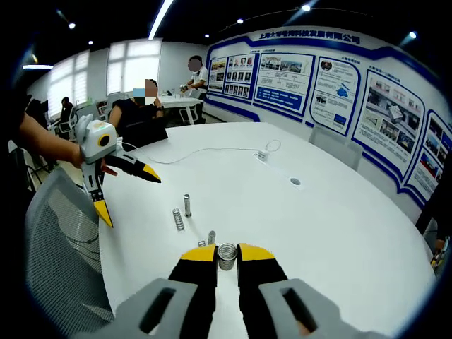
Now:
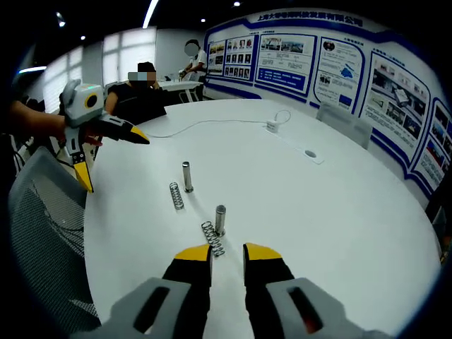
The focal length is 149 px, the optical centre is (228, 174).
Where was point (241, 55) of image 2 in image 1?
[241, 73]
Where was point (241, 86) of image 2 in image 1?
[240, 104]
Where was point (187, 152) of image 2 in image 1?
[187, 181]
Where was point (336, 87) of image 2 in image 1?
[331, 107]
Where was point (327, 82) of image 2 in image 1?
[323, 102]
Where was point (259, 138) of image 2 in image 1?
[250, 168]
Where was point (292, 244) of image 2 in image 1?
hidden
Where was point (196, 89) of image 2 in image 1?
[196, 106]
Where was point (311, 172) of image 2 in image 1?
[293, 200]
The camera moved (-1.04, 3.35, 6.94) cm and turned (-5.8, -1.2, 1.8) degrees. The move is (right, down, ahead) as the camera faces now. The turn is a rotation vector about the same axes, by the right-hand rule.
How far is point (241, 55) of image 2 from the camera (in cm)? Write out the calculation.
Same point in image 1: (241, 73)
Lens distortion: too large to triangulate
Depth ≈ 242.3 cm
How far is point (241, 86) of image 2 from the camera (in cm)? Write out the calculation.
Same point in image 1: (240, 104)
Lens distortion: too large to triangulate
Depth ≈ 287.2 cm
